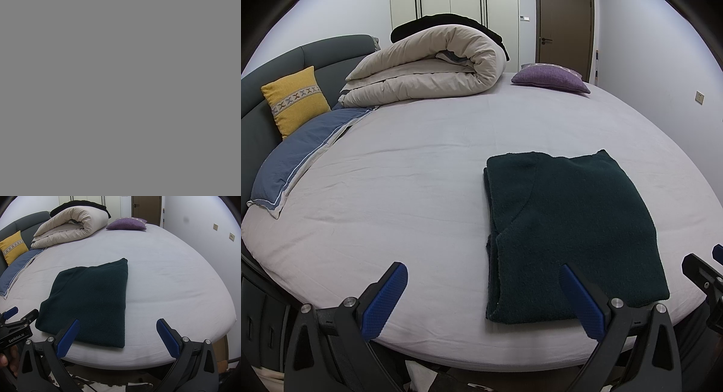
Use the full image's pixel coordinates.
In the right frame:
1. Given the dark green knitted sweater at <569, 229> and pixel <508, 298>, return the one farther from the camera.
the dark green knitted sweater at <569, 229>
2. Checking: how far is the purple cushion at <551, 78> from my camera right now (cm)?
73.2 cm
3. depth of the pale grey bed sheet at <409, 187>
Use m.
0.305 m
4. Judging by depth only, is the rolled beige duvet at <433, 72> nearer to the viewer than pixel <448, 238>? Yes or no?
no
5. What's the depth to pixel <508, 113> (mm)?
516 mm
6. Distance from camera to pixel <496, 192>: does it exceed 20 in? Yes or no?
no
